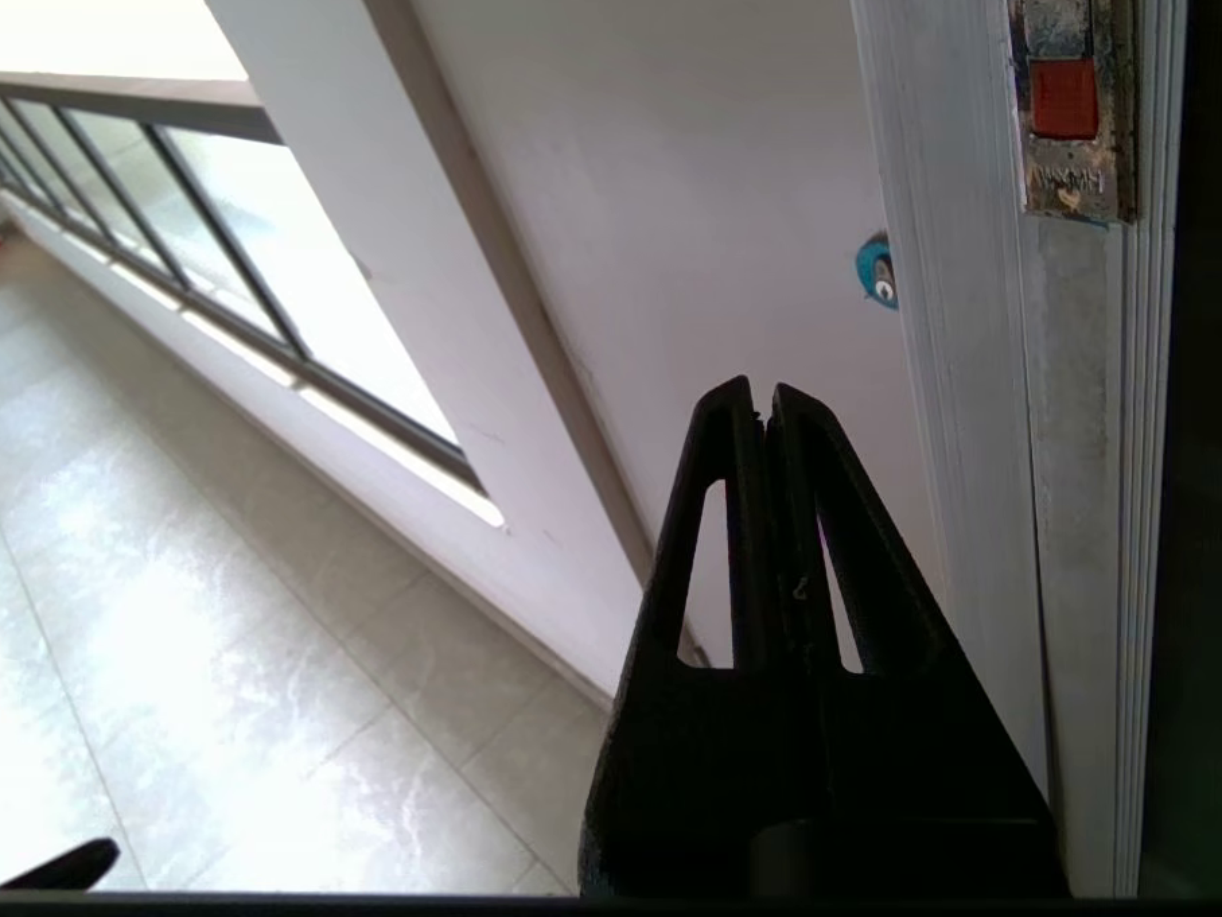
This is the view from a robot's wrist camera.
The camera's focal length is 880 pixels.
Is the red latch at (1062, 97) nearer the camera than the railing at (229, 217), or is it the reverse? The closer one is the red latch.
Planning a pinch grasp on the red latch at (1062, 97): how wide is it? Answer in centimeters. Approximately 1.3 centimeters.
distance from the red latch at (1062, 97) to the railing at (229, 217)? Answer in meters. approx 2.074 meters
